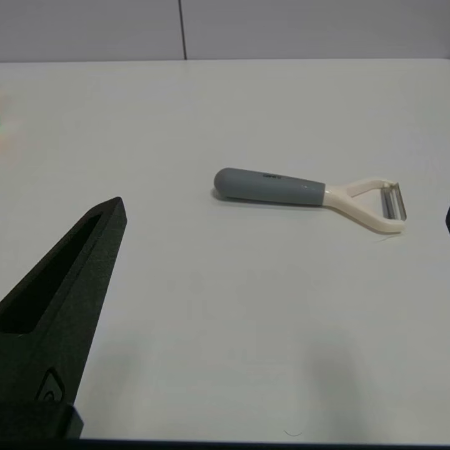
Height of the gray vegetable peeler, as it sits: 0.02 m
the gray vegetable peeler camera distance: 0.31 m
